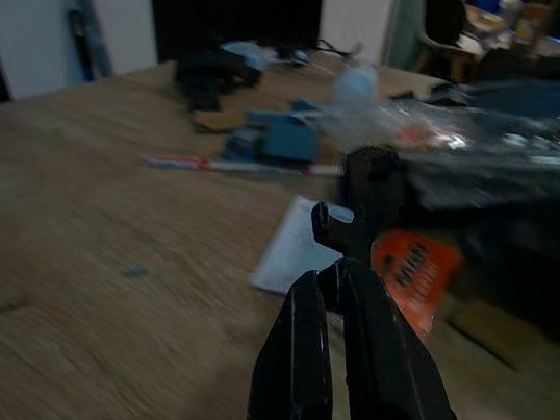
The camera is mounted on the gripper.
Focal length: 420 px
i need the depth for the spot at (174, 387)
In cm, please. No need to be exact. Roughly 19 cm.
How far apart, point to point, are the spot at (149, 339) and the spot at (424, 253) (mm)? It's about 163 mm.
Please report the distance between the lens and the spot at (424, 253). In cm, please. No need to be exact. 26 cm from the camera.
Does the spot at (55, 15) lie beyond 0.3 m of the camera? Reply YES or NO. YES
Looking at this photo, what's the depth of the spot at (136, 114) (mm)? Close to 449 mm.
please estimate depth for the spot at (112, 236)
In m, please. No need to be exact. Maybe 0.28 m.
